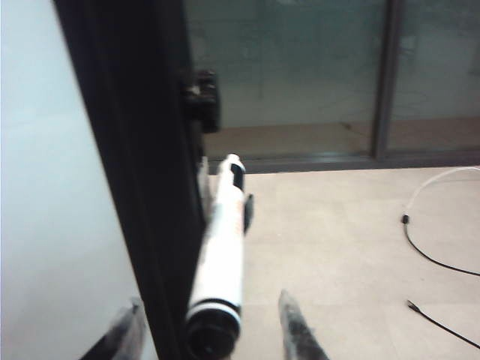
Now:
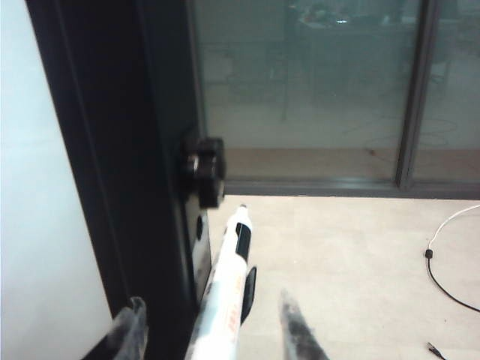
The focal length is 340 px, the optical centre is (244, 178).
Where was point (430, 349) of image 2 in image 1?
[409, 306]
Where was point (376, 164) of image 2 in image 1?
[353, 138]
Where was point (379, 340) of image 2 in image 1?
[362, 301]
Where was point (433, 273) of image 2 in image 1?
[410, 237]
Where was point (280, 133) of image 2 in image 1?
[258, 112]
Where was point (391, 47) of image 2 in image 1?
[361, 21]
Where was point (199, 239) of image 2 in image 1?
[202, 164]
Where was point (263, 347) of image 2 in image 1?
[254, 316]
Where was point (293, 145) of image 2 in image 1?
[272, 123]
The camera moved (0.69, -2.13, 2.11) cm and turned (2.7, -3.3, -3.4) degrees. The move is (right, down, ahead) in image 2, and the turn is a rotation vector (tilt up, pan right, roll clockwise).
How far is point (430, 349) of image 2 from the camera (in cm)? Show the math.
In image 1: (409, 306)
Lens distortion: small
Corrected for the turn = (409, 306) rotated by (-2.7, 3.3, 3.4) degrees = (429, 340)
Shift in y = 340 - 349 = -9 px, too small to triangulate
Depth ≈ 101.2 cm
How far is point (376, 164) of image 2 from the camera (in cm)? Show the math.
In image 1: (353, 138)
Lens distortion: small
Corrected for the turn = (353, 138) rotated by (-2.7, 3.3, 3.4) degrees = (376, 161)
Shift in y = 161 - 164 = -3 px, too small to triangulate
Depth ≈ 173.2 cm
